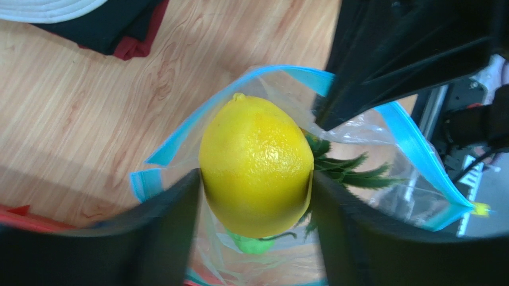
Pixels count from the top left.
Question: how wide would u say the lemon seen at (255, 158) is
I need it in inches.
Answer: 2.4 in wide.

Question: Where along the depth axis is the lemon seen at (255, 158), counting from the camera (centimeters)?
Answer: 12.6 cm from the camera.

